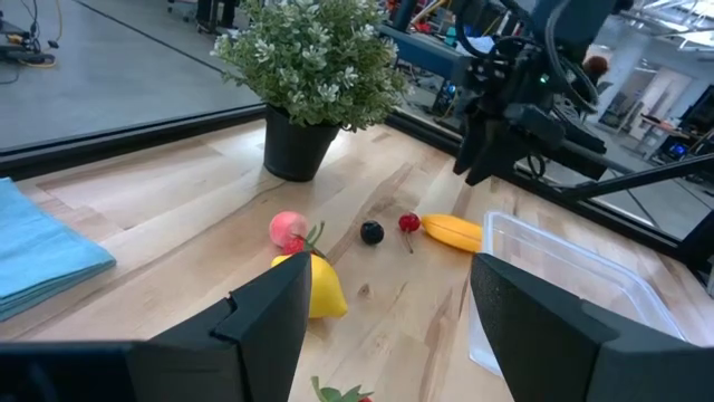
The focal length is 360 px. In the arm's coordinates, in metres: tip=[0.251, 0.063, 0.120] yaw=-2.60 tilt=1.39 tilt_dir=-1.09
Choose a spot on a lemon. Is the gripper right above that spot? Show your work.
Lemon: at (324, 284)
Where the gripper would land: below the image
Gap right in the image ~ 0.000 m
Gap up in the image ~ 0.114 m
Image right, in the arm's axes = (cos(yaw), sin(yaw)) = (cos(-2.60), sin(-2.60)) = (-0.857, -0.516)
Image up, in the arm's axes = (-sin(yaw), cos(yaw)) = (0.516, -0.857)
Move = gap right * image right + gap up * image up = 0.000 * (-0.857, -0.516) + 0.114 * (0.516, -0.857) = (0.059, -0.098) m
New position = tip + move = (0.251, 0.063) + (0.059, -0.098) = (0.310, -0.035) m
Length of the move = sqrt(0.059**2 + (-0.098)**2) = 0.114 m
Lined up (within 0.02 m)? 0.114 >= 0.02, so no
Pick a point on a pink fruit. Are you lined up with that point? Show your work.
Pink fruit: at (288, 228)
Where the gripper would land: below the image
Gap right in the image ~ -0.038 m
Gap up in the image ~ 0.192 m
Image right, in the arm's axes = (cos(yaw), sin(yaw)) = (cos(-2.60), sin(-2.60)) = (-0.857, -0.516)
Image up, in the arm's axes = (-sin(yaw), cos(yaw)) = (0.516, -0.857)
Move = gap right * image right + gap up * image up = -0.038 * (-0.857, -0.516) + 0.192 * (0.516, -0.857) = (0.132, -0.145) m
New position = tip + move = (0.251, 0.063) + (0.132, -0.145) = (0.383, -0.082) m
Length of the move = sqrt(0.132**2 + (-0.145)**2) = 0.196 m
Lined up (within 0.02 m)? 0.196 >= 0.02, so no
